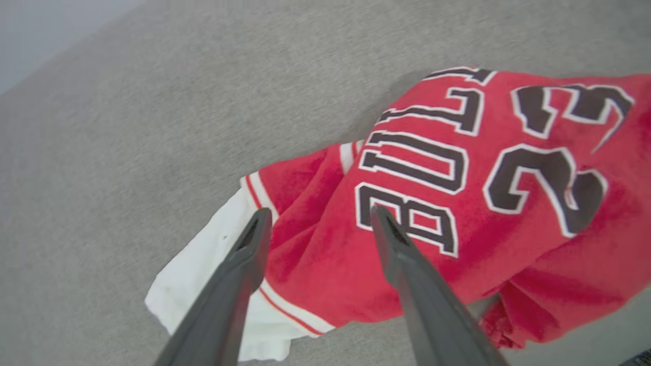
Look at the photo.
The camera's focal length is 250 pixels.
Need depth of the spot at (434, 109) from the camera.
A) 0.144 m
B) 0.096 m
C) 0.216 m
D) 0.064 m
A

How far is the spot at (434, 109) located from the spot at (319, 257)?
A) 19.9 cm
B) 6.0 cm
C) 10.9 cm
C

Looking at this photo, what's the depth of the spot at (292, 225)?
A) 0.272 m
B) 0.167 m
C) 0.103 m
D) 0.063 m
B

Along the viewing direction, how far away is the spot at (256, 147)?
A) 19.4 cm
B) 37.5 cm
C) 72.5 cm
A

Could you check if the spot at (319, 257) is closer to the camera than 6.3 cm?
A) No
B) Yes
A

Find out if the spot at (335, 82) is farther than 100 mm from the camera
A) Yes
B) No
A

